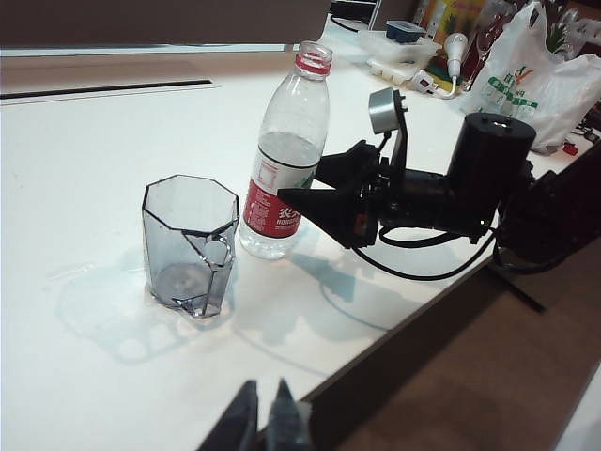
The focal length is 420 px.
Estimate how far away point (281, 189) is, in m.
0.413
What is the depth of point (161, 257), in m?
0.350
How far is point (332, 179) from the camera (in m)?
0.460
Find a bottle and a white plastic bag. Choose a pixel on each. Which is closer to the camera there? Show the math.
Bottle: at (293, 133), depth ~ 38.8 cm
White plastic bag: at (524, 84), depth ~ 97.8 cm
Depths: 38.8 < 97.8
Closer: bottle
